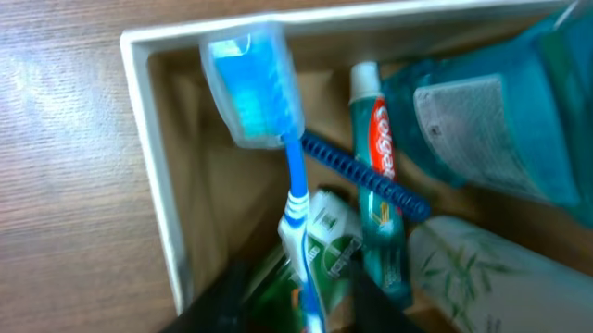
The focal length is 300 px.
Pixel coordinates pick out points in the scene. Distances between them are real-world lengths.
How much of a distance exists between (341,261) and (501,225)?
0.130 metres

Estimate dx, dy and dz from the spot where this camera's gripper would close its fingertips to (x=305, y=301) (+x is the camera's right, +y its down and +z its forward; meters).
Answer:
(0.005, 0.041, 0.073)

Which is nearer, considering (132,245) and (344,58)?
(344,58)

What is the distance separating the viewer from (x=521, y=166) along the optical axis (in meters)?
0.111

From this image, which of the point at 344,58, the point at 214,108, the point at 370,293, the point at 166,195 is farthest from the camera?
the point at 214,108

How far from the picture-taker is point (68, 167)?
0.178 meters

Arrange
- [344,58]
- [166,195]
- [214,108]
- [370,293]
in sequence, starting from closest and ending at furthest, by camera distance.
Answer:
[370,293] → [166,195] → [344,58] → [214,108]

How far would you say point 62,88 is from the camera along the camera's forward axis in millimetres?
172

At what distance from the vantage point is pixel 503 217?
0.216 m

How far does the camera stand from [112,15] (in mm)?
170

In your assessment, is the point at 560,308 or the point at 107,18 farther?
the point at 107,18

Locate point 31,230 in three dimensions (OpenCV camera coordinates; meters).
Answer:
(-0.161, 0.039, 0.181)

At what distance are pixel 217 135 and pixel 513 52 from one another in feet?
0.487

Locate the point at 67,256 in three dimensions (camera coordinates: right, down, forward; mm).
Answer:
(-144, 56, 185)

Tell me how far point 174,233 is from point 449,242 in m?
0.133

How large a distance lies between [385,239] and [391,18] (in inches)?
4.59

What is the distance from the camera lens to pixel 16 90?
16.9 cm

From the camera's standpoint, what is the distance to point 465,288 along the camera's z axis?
13.2cm

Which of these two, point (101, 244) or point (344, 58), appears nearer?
point (344, 58)

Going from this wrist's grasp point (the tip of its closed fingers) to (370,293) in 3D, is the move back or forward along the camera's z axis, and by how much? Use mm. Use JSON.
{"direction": "back", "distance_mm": 26}

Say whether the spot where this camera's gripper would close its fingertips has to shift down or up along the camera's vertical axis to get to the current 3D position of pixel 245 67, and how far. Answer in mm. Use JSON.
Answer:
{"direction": "up", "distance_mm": 63}

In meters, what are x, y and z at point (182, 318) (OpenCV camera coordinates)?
(-0.023, 0.030, 0.060)

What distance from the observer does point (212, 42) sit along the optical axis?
8.5 cm

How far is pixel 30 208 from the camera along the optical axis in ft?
0.587

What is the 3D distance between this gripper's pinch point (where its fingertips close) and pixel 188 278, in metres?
0.035

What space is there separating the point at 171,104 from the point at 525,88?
0.394 ft

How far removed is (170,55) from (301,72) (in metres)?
0.095
